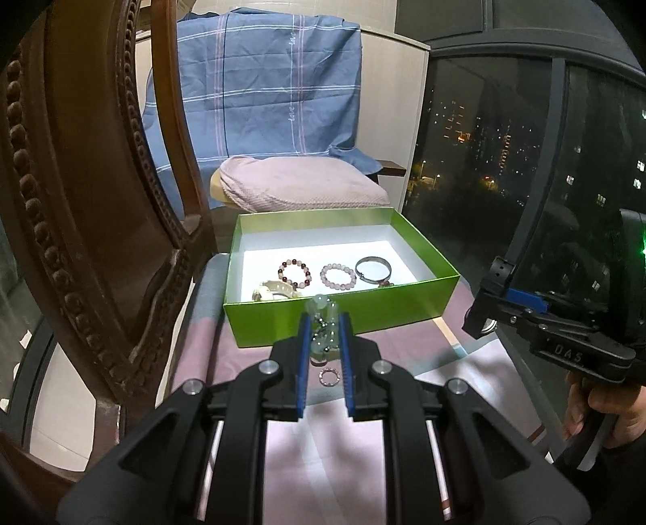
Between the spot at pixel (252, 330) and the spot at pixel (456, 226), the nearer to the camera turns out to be the spot at pixel (252, 330).
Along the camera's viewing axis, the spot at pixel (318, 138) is 98.8 centimetres out.
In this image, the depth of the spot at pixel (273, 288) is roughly 31.8 centimetres.
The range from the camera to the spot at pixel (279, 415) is 6.1 centimetres.
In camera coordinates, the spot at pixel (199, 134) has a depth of 80.9 centimetres.
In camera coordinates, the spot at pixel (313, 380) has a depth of 23.4 centimetres.
